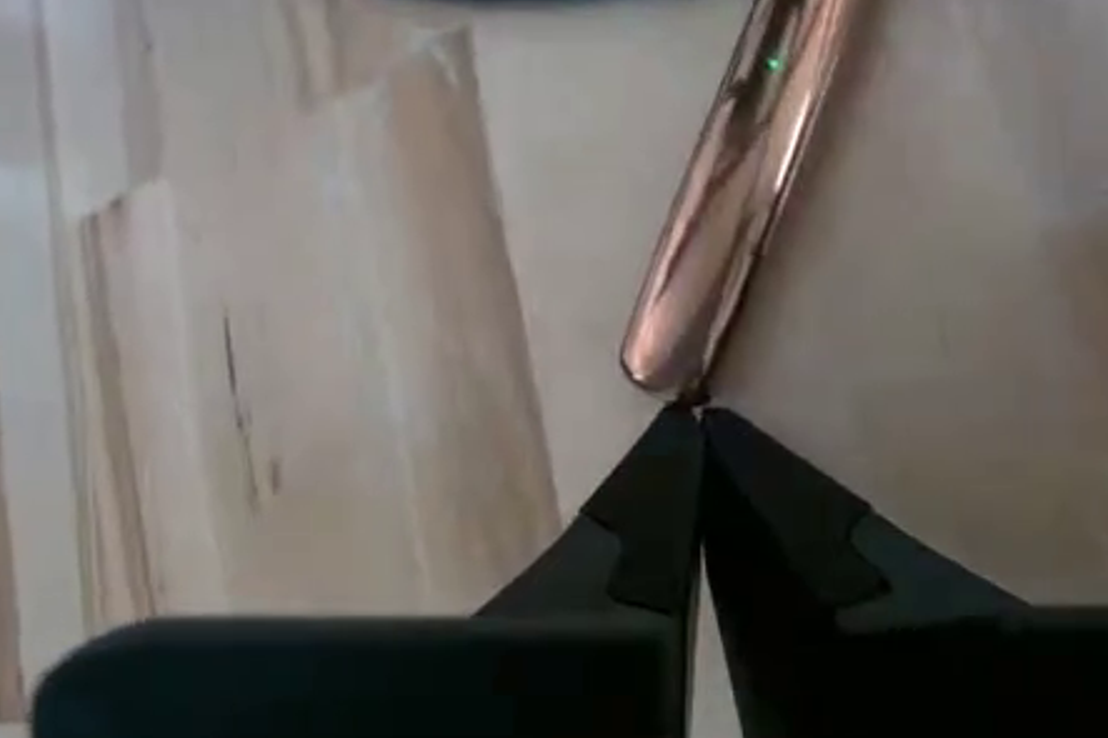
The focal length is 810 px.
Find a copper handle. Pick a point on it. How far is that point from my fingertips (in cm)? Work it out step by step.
Where the fingertips would meet: pixel (706, 445), depth ≈ 10.9 cm
Copper handle: pixel (759, 131), depth ≈ 10.6 cm
Forward = object depth - fingertip depth = 10.6 - 10.9 = -0.3 cm
Right of the fingertips ≈ 0.7 cm
Down from the fingertips ≈ -4.1 cm
Total distance = √(forward² + right² + down²) = √((-0.3)² + 0.7² + (-4.1)²) = 4.2 cm
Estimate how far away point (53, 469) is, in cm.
20.2
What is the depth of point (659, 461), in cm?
8.5
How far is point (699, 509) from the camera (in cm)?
7.6
